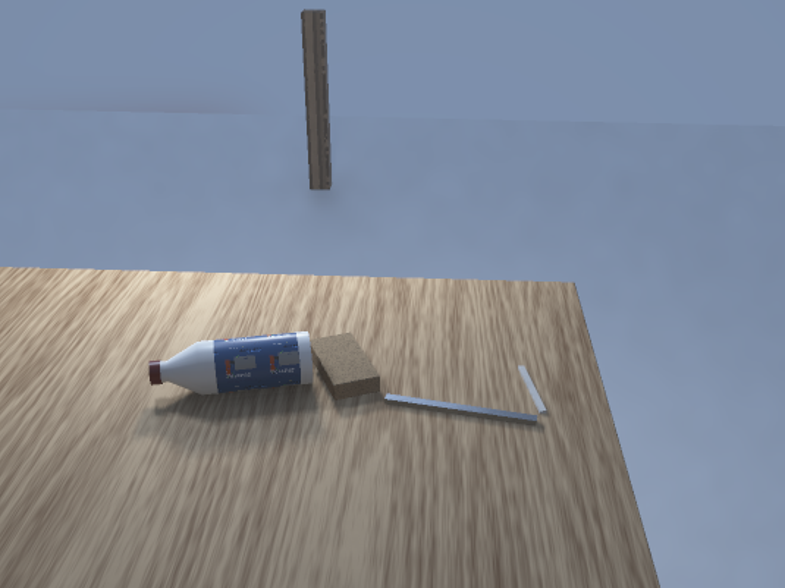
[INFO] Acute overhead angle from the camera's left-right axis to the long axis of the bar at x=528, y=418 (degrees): 15°
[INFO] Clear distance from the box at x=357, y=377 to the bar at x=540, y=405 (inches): 7.3 in
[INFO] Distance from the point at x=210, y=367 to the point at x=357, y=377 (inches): 7.0 in
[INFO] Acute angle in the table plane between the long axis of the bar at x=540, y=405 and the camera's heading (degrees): 7°
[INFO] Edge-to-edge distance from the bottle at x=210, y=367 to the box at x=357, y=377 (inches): 0.3 in
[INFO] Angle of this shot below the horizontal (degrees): 27°
